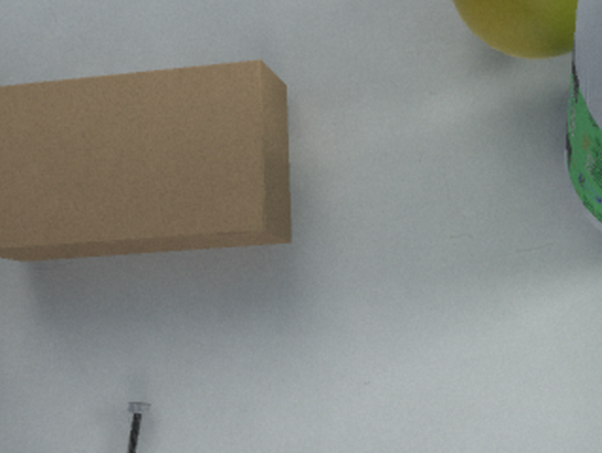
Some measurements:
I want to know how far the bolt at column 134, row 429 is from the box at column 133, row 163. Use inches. 3.3 inches
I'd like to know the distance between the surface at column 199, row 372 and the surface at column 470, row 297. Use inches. 3.5 inches
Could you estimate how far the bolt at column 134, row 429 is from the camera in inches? 11.1 inches
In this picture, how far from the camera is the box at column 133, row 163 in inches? 10.6 inches
